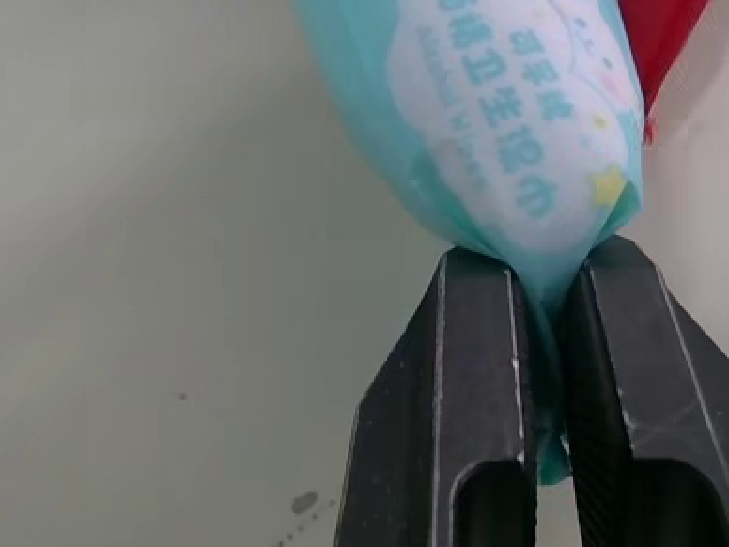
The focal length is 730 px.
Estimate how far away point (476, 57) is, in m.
0.08
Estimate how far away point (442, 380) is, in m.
0.06
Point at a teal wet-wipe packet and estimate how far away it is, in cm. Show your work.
Pixel: (457, 4)
Edge pixels: (396, 190), (644, 121)
Size in pixels = sqrt((644 - 396)^2 + (190 - 121)^2) = 257 px
Real size: about 3.0 cm
Depth = focal length * real size / size in pixels = 730 * 3.0 / 257 = 8.5 cm
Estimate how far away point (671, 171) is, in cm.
11.9
